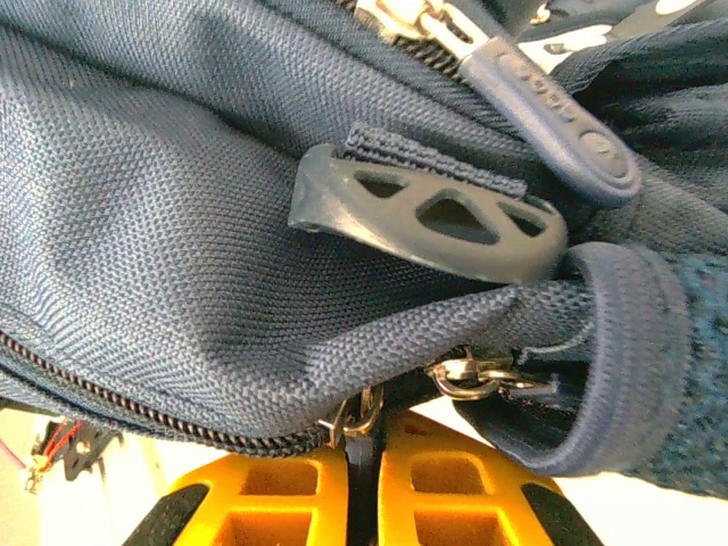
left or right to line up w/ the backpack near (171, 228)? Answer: Left.
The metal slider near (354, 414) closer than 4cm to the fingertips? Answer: Yes.
